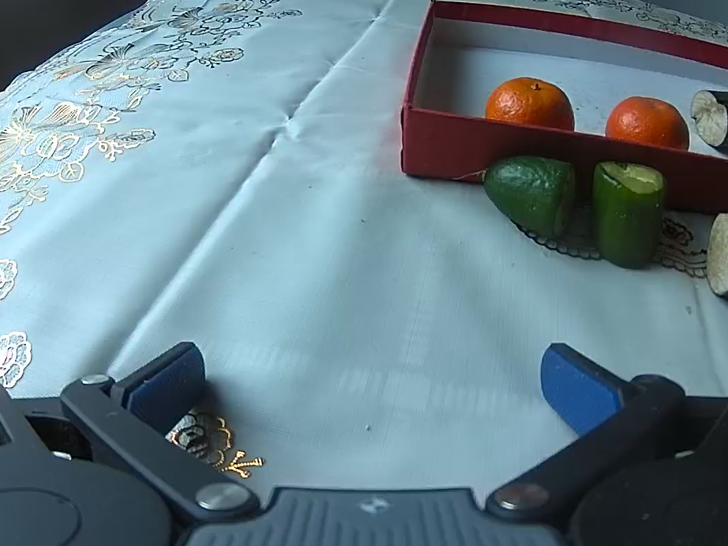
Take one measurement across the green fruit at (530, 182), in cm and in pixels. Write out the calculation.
Actual size ≈ 2.9 cm
Opposite edges: (521, 226), (536, 157)
Apparent size = √((536 − 521)² + (226 − 157)²) = 71 px
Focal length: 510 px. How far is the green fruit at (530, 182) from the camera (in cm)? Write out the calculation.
Distance from the camera = focal length × actual size ÷ apparent size = 510 × 2.9 ÷ 71 = 20.8 cm
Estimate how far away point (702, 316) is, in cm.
16.6
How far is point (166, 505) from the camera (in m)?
0.062
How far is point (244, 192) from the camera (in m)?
0.224
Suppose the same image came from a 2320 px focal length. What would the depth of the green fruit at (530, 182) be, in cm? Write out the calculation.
Distance from the camera = focal length × actual size ÷ apparent size = 2320 × 2.9 ÷ 71 = 94.8 cm
